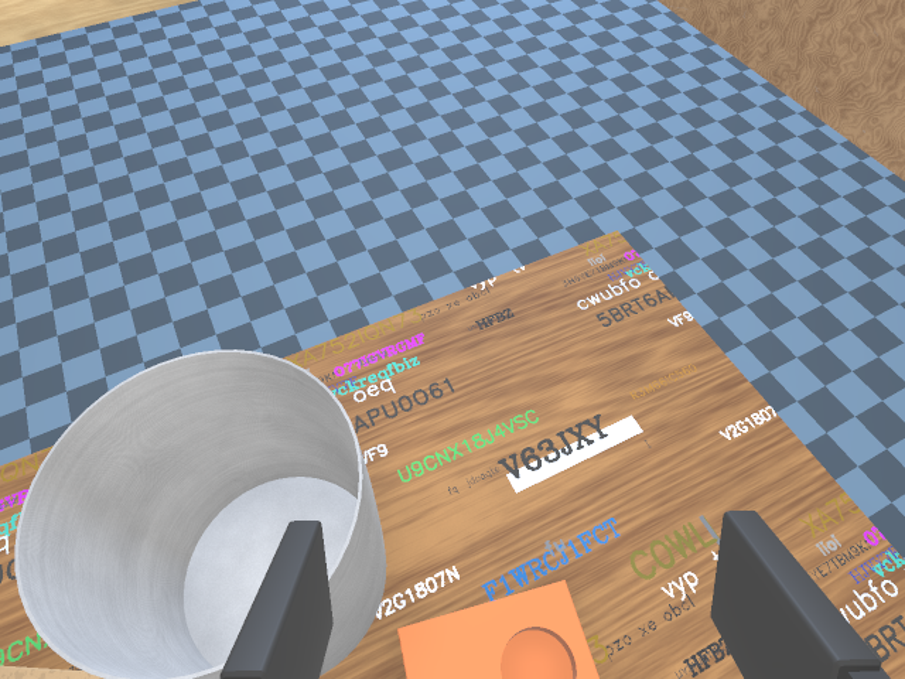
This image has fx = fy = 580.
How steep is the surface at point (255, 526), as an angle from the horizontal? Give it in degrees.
0 deg
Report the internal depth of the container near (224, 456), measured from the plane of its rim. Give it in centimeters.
12.3 cm
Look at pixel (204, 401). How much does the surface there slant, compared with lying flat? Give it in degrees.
89 deg
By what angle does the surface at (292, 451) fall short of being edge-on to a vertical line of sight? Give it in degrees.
3 deg
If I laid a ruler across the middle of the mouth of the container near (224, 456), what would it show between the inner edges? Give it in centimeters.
10.8 cm
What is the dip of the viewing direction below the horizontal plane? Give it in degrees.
57 deg
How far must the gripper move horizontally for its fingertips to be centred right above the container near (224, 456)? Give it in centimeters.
10.6 cm
